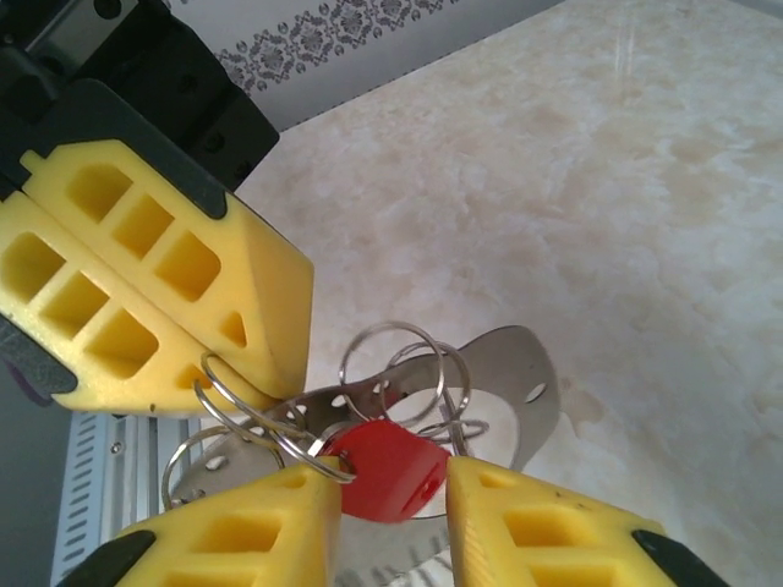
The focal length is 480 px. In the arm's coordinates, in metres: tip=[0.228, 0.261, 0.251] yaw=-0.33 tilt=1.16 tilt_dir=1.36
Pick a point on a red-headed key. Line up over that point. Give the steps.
Red-headed key: at (389, 471)
Spot straight below the gripper: (416, 507)
Gap right in the image ≈ -0.004 m
Gap up in the image ≈ 0.006 m
Image right, in the arm's axes = (cos(yaw), sin(yaw)) = (cos(-0.33), sin(-0.33)) = (0.946, -0.324)
Image up, in the arm's axes = (-sin(yaw), cos(yaw)) = (0.324, 0.946)
Move = gap right × image right + gap up × image up = -0.004 × (0.946, -0.324) + 0.006 × (0.324, 0.946) = (-0.002, 0.007) m
Goal = tip + move = (0.228, 0.261) + (-0.002, 0.007) = (0.226, 0.268) m
Distance to move = √((-0.002)² + 0.007²) = 0.007 m
Lined up before the move (within 0.02 m)? 0.007 < 0.02, so yes
